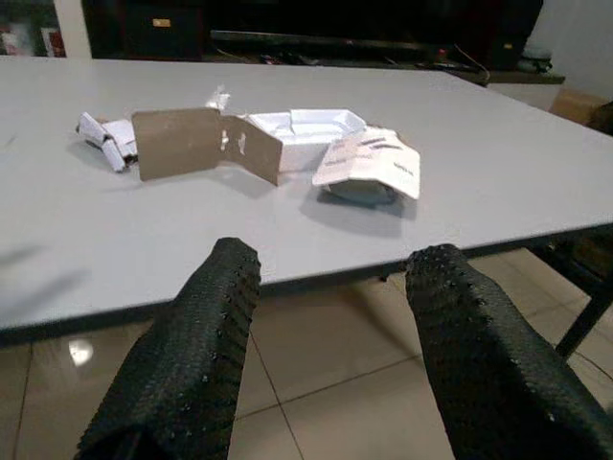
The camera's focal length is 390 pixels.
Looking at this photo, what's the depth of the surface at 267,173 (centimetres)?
About 38.2 centimetres from the camera.
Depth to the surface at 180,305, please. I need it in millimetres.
Maybe 71 millimetres.
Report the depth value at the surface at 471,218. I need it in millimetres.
Depth: 373 millimetres.
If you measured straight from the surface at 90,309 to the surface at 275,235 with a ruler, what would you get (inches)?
About 5.5 inches, straight-line.
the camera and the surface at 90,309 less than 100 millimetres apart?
No
